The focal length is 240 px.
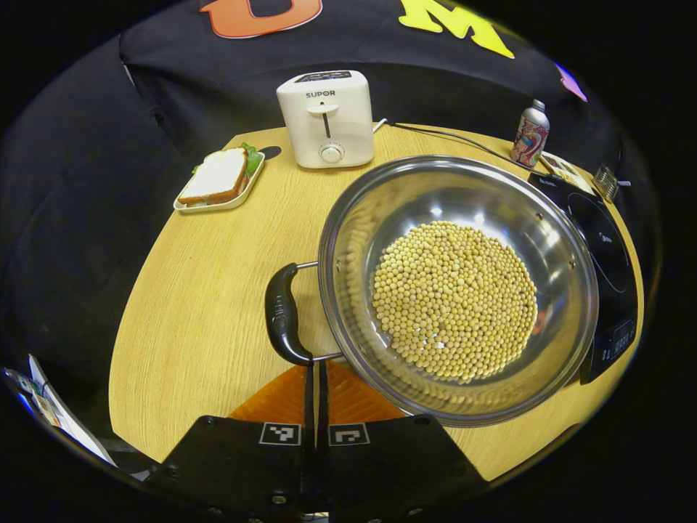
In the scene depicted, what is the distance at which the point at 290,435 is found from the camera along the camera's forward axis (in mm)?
58

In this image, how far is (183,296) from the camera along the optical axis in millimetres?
219

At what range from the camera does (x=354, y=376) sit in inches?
4.70

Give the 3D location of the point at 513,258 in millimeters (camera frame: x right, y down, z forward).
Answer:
(197, -5, 225)

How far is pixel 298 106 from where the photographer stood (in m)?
0.225

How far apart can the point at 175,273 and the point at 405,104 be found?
0.644 meters

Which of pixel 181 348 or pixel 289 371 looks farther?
pixel 181 348

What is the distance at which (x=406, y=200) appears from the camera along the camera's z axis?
0.238 meters

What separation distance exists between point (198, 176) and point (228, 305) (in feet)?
0.821

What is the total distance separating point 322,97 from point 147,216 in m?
0.573

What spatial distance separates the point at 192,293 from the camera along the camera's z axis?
0.222m

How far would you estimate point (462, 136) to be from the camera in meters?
0.404

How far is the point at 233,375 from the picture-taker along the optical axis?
0.170 m

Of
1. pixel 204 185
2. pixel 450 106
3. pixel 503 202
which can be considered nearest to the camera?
pixel 503 202

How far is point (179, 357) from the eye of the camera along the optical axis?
17.6 cm

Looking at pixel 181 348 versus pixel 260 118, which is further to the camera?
pixel 260 118

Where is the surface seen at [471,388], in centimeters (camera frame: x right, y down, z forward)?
(11.1, 12.2, 15.2)

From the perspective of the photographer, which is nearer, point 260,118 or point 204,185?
point 204,185

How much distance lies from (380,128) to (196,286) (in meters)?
0.484

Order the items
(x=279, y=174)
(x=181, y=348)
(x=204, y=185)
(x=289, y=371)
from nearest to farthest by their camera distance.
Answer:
(x=289, y=371) → (x=181, y=348) → (x=204, y=185) → (x=279, y=174)

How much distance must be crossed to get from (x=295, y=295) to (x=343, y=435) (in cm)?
16.9

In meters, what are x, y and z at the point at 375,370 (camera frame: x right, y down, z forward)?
(0.018, 0.075, 0.126)

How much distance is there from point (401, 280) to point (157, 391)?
0.988ft
